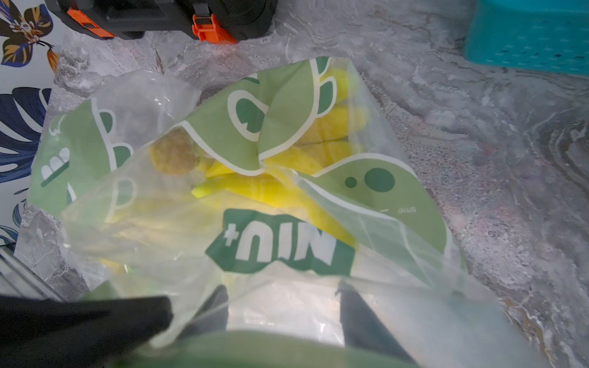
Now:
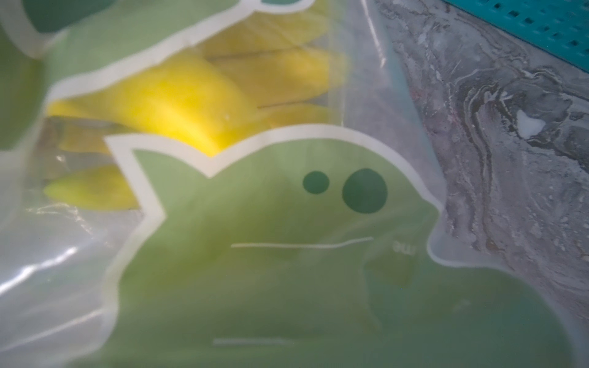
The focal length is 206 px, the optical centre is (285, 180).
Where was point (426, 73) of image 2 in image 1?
[499, 128]
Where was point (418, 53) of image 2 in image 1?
[485, 113]
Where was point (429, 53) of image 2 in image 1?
[496, 110]
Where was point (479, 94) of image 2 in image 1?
[565, 134]
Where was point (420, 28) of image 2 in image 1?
[481, 93]
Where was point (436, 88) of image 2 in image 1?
[514, 139]
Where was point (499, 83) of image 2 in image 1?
[584, 119]
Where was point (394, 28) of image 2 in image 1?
[456, 100]
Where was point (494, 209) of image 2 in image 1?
out of view
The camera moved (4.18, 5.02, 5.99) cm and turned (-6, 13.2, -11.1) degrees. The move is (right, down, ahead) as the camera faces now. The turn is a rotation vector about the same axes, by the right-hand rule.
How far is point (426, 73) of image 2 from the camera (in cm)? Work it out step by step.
Match in image 1: (499, 128)
Lens distortion: small, but non-square pixels can throw off triangulation
Depth ≈ 17.0 cm
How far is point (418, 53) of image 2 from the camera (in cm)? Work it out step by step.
Match in image 1: (485, 113)
Lens distortion: small, but non-square pixels can throw off triangulation
Depth ≈ 17.1 cm
